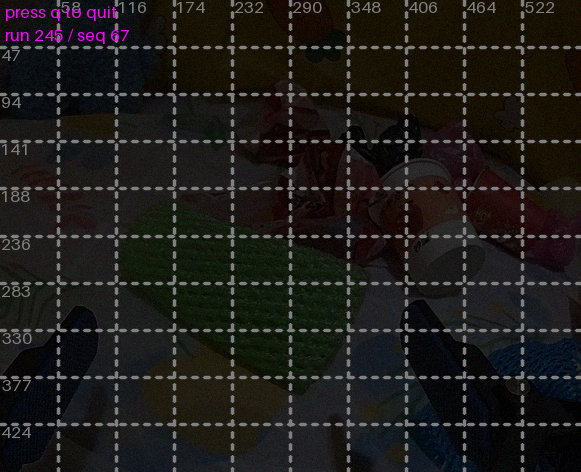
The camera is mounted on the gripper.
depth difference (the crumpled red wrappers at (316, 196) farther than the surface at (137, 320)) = 83 mm
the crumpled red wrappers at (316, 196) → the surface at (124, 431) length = 189 mm
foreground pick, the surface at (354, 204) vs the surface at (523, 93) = The surface at (354, 204)
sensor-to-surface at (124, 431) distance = 124 mm
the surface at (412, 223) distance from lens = 243 mm
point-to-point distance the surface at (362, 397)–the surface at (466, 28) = 473 mm
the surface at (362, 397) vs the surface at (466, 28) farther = The surface at (466, 28)
